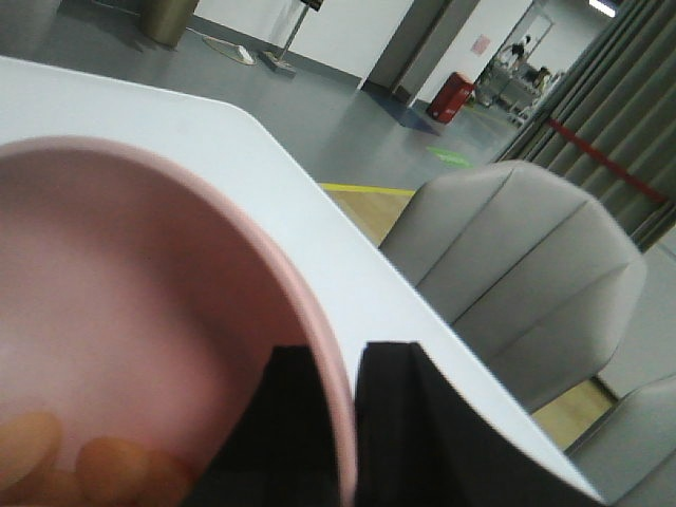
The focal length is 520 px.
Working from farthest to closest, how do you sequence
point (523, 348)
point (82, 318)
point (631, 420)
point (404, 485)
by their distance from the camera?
point (523, 348) → point (631, 420) → point (82, 318) → point (404, 485)

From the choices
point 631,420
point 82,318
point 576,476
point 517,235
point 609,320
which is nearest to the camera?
point 82,318

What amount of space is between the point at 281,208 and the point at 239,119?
0.207 meters

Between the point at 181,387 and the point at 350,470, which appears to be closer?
the point at 350,470

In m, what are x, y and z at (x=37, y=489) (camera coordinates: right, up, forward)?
(-0.078, -0.065, 0.138)

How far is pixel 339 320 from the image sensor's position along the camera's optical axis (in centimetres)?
53.3

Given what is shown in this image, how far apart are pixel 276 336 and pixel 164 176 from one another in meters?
0.048

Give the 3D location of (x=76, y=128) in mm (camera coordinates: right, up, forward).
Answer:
(-264, 116, 536)

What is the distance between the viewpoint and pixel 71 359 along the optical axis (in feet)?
0.481

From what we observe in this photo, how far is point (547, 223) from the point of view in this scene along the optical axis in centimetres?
106.0

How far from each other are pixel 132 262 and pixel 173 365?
1.25 inches

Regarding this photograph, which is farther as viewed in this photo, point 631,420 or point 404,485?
point 631,420

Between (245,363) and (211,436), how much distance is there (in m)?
0.023

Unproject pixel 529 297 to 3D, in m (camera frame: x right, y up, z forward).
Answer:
(0.386, -0.111, 1.037)

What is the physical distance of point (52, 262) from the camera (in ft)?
0.443

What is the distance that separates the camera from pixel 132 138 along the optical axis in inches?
22.92

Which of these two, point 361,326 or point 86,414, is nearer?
point 86,414

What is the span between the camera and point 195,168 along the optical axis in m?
0.610

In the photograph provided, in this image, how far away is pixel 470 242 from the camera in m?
1.094

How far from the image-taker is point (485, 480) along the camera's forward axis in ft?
0.236

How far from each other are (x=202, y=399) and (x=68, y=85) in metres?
0.566

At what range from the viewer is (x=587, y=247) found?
101.0 centimetres

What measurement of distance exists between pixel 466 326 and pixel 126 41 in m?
2.632
